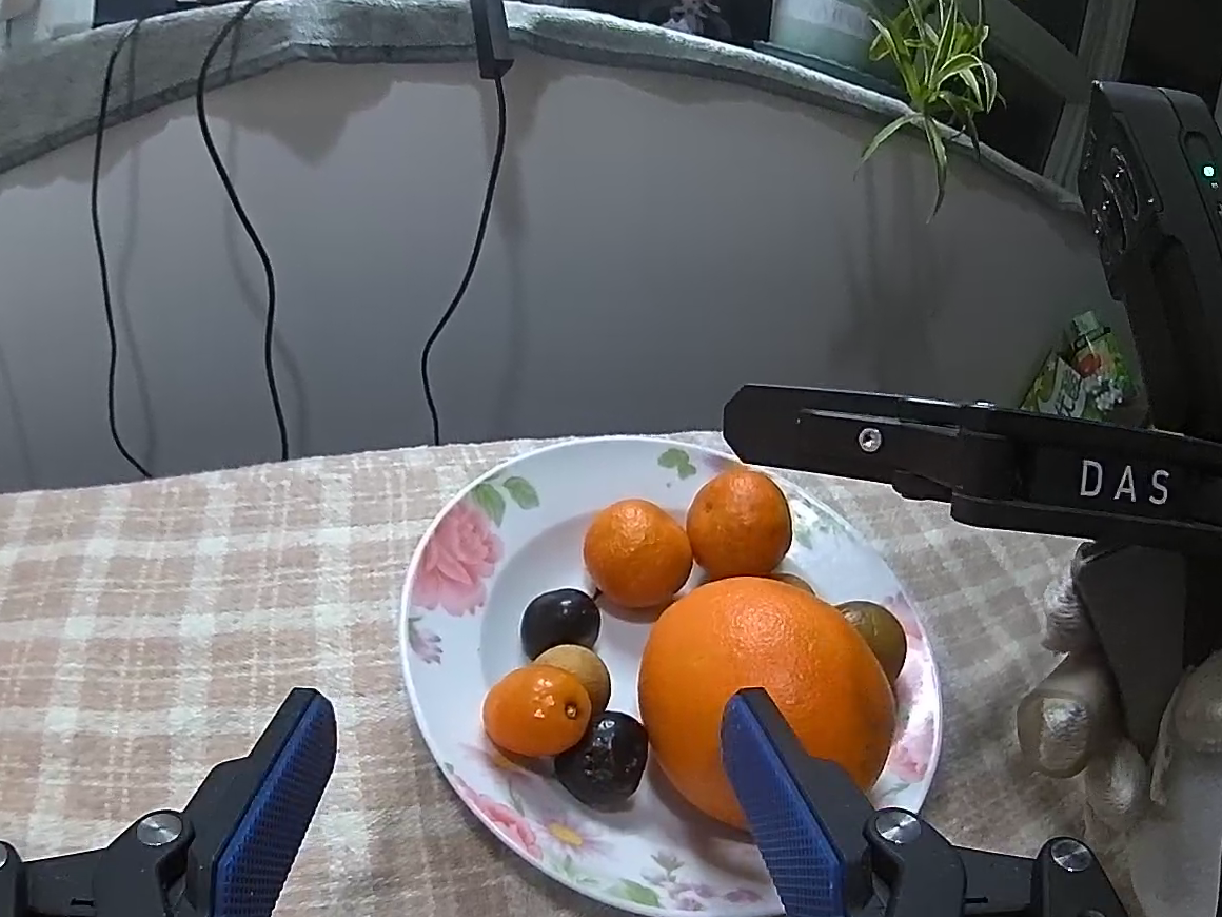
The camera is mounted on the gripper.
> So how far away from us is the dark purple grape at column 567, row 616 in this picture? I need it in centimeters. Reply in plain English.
20 cm from the camera.
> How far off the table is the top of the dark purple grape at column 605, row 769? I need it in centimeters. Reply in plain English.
Its top is 3 cm up.
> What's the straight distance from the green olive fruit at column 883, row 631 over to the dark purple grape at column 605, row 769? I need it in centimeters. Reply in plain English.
10 cm or so.
